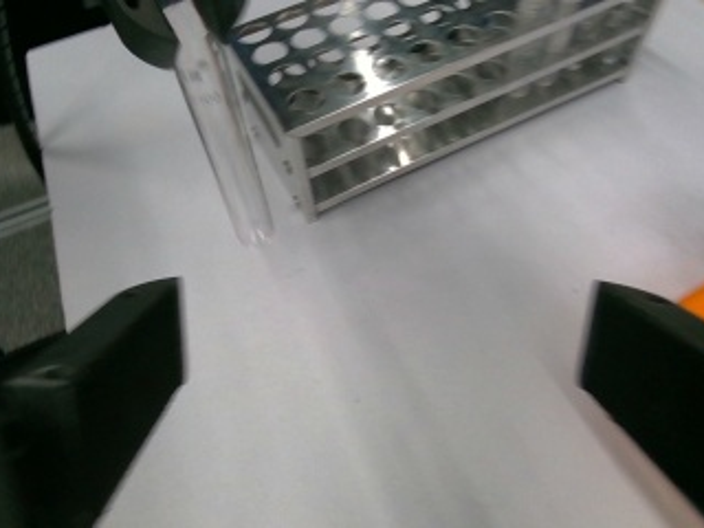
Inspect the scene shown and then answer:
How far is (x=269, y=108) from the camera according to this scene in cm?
24.0

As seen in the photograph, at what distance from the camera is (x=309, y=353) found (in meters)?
0.244

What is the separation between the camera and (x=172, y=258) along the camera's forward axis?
28.4 centimetres

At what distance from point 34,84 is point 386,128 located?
32.0cm

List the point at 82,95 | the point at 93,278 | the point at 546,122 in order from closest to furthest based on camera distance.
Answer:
1. the point at 93,278
2. the point at 546,122
3. the point at 82,95

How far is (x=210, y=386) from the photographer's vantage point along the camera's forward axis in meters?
0.239

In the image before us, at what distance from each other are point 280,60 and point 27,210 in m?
1.273

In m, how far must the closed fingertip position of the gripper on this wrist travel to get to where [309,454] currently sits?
0.134

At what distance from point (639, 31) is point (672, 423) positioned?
31.1 cm

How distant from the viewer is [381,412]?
0.226 metres

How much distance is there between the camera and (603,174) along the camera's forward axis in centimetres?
29.2

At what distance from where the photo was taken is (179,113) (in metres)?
0.356

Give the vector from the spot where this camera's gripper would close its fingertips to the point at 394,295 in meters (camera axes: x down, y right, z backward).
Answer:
(0.011, 0.018, -0.146)

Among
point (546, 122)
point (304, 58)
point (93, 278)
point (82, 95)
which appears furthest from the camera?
point (82, 95)

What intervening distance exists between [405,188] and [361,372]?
12.2 cm

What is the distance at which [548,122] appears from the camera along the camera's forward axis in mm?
320

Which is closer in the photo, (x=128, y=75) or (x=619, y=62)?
(x=619, y=62)

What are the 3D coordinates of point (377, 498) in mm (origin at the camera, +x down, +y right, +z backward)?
(101, 11, -206)

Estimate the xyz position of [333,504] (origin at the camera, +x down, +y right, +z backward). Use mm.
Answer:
(104, -8, -205)

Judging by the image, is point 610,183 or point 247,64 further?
point 610,183

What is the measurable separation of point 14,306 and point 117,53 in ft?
3.059

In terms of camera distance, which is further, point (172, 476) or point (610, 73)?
point (610, 73)

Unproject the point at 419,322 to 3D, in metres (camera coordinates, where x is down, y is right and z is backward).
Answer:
(0.030, 0.034, -0.249)

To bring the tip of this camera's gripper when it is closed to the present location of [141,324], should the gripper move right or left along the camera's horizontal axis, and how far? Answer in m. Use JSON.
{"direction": "left", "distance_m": 0.040}

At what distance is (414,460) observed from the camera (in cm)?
21.3

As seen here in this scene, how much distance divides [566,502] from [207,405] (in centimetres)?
16.6

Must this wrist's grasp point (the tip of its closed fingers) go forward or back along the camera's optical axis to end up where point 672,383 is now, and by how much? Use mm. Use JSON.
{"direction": "back", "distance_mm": 40}
